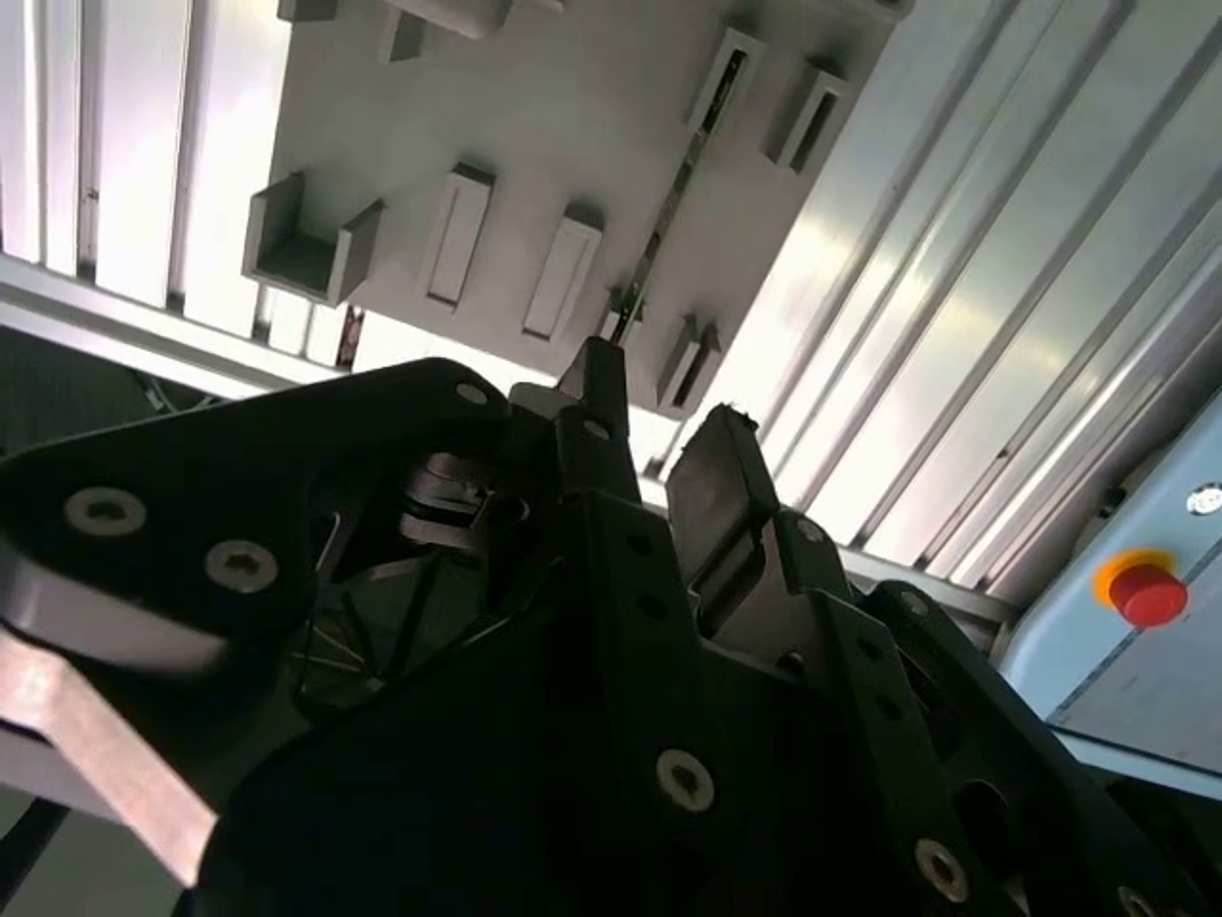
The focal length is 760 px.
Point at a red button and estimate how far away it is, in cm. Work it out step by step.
Location: (1148, 597)
Endpoints: (1125, 618), (1170, 573)
Size in the image = sqrt((1170 - 1125)^2 + (618 - 573)^2) = 64 px
Actual size: about 2.8 cm
Depth = focal length * actual size / size in the image = 760 * 2.8 / 64 = 33.2 cm
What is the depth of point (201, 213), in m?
0.324
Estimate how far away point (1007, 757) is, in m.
0.096
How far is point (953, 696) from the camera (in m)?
0.105
